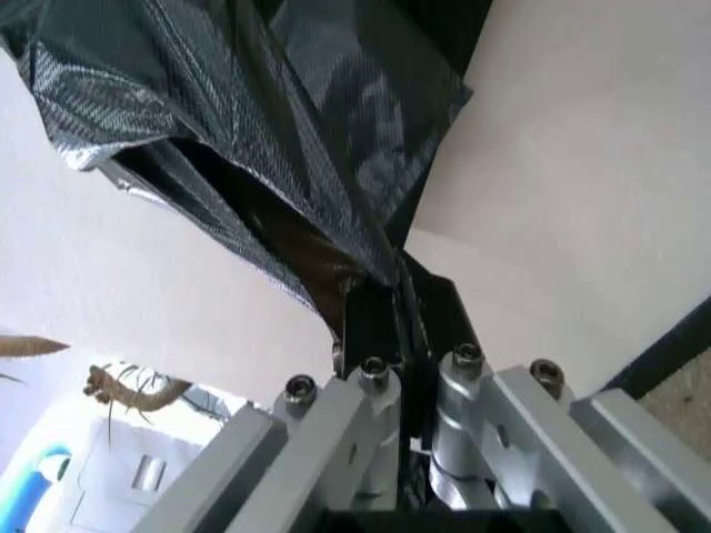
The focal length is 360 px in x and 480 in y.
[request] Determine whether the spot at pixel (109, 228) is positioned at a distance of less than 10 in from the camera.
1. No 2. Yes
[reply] 1
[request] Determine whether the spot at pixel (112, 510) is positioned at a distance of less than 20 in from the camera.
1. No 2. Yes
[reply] 1
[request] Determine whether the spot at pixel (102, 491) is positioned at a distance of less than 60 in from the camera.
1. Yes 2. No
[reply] 1
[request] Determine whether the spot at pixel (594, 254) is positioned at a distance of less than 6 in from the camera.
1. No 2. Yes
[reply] 1
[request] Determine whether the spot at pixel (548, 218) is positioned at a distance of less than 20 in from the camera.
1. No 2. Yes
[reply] 2
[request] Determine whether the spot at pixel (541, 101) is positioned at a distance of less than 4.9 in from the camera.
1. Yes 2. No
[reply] 2
